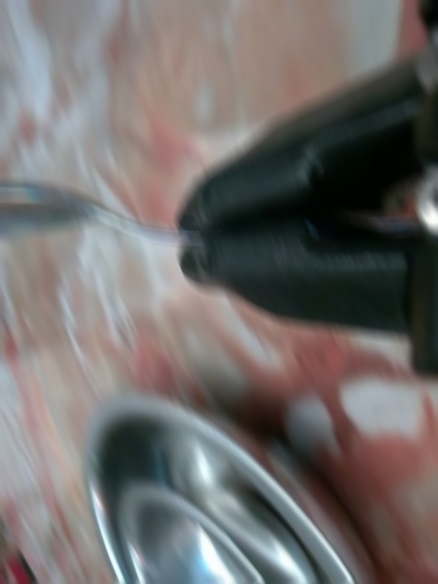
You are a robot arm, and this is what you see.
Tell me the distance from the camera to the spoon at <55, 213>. 4.7 inches.
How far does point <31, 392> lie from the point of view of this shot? 14.5 inches.
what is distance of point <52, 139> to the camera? 8.8 inches.
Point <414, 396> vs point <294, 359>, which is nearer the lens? Point <414, 396>.
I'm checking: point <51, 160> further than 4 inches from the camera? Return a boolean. True
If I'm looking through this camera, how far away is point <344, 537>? 4.1 inches.
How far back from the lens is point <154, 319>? 7.5 inches.
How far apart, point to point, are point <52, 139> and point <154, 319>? 5.2 inches.
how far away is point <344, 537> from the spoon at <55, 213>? 5.2 inches.
